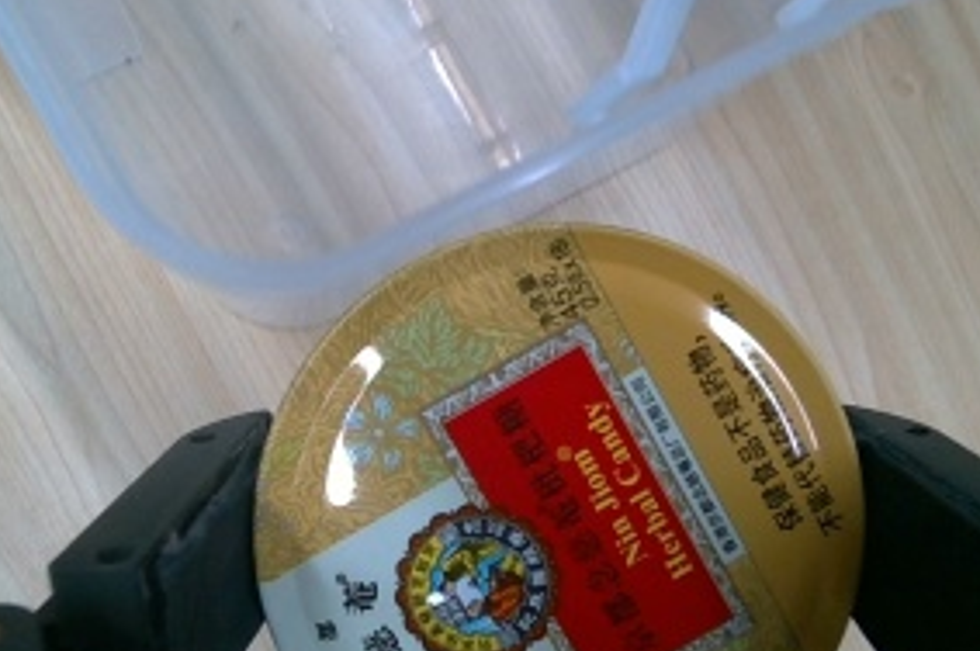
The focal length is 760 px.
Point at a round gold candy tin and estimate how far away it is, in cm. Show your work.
Position in the image: (562, 524)
Opposite edges: (257, 517), (860, 517)
Size in pixels = 860 - 257 = 603 px
Actual size: about 6.6 cm
Depth = focal length * actual size / size in pixels = 760 * 6.6 / 603 = 8.3 cm
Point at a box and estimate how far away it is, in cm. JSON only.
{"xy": [306, 129], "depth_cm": 22.7}
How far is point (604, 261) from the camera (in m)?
0.08
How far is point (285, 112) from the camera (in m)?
0.23
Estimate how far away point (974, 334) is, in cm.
27.9
